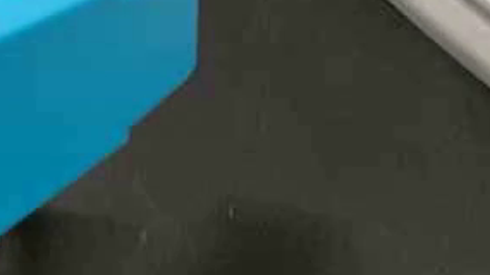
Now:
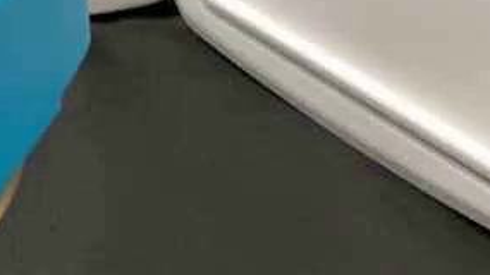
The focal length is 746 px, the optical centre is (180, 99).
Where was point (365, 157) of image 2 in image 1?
[459, 65]
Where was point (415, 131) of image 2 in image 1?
out of view
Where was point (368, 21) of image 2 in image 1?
out of view
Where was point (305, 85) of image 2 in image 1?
out of view
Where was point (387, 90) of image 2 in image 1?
out of view
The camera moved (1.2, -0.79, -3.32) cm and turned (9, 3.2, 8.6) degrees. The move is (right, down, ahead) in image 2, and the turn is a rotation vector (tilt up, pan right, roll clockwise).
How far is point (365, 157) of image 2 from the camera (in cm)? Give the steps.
Same point in image 1: (459, 65)
Lens distortion: small
Corrected for the turn = (459, 65) rotated by (-9, -3.2, -8.6) degrees = (413, 144)
Shift in x = 413 - 365 = 48 px
Pixels from centre = 413 - 180 = 233 px
Depth = (focal length * move right - pixels from centre * move ahead) / shift = (746 * 1.2 - 233 * (-3.32)) / 48 = (895.2 - (-773.56)) / 48 = 1668.76 / 48 = 34.8 cm
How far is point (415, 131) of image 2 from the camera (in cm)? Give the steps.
Same point in image 1: out of view, so can't triangulate
Depth by eye ~ 32.0 cm
